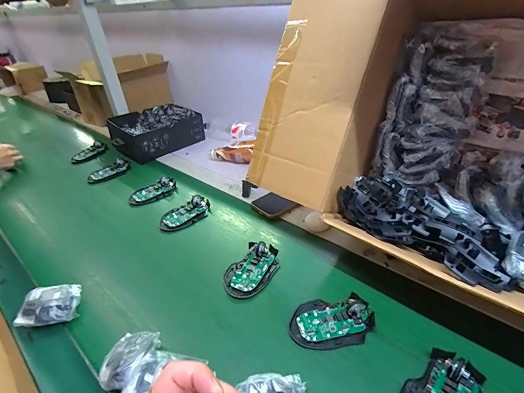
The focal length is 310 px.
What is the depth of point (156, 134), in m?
0.923
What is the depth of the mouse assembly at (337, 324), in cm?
42.7
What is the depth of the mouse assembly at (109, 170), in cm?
86.6
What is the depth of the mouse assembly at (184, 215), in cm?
66.3
